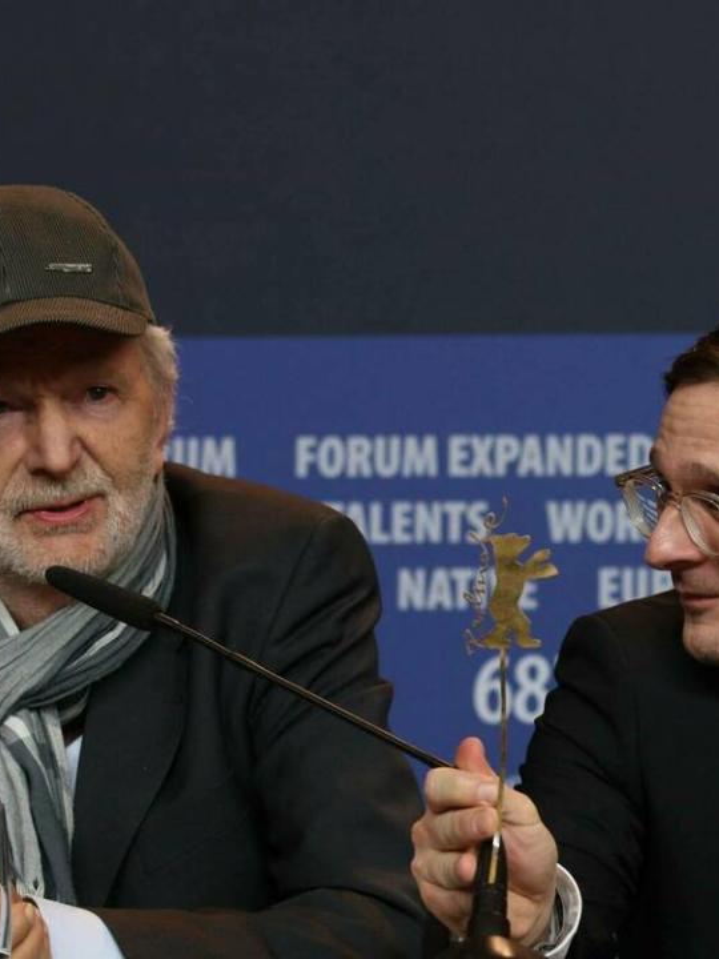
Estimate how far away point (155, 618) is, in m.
4.848
